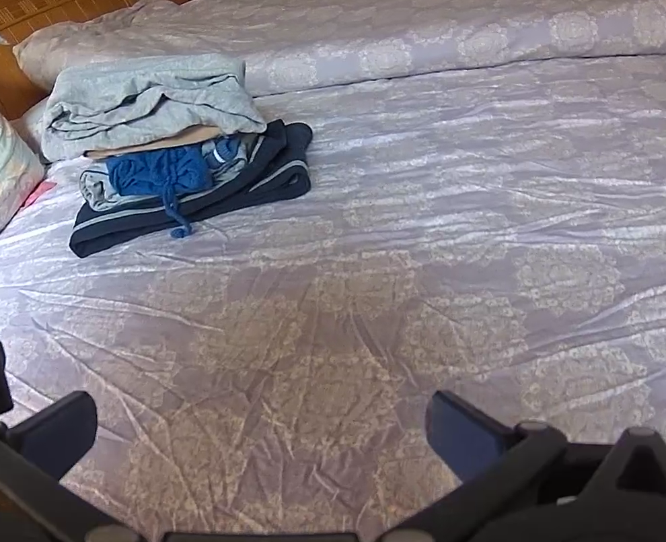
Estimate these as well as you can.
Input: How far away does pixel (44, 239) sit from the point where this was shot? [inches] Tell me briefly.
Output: From the viewpoint of this photo, pixel (44, 239) is 27.2 in away.
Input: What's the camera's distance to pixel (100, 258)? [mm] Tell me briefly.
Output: Along the camera's viewing axis, pixel (100, 258) is 604 mm out.
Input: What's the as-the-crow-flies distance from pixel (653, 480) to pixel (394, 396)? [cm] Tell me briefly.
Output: Measured in 3D, the distance from pixel (653, 480) to pixel (394, 396) is 28.9 cm.
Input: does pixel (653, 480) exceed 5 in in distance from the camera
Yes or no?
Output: no
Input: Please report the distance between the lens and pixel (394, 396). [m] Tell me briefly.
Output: Along the camera's viewing axis, pixel (394, 396) is 0.355 m out.
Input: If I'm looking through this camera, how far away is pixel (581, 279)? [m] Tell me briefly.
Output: The distance between the lens and pixel (581, 279) is 0.410 m.
